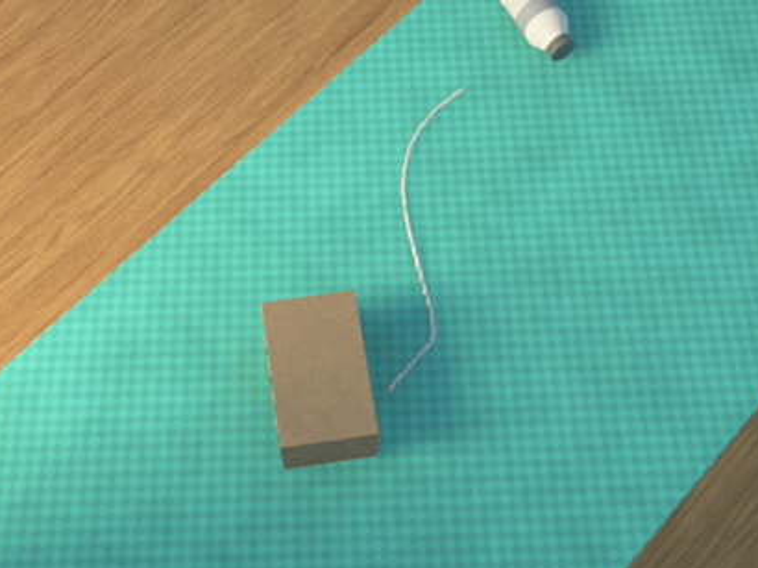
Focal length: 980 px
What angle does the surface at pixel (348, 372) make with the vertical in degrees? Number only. 90
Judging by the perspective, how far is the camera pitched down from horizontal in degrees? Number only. 65
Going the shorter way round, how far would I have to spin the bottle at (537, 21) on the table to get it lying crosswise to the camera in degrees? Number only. 63
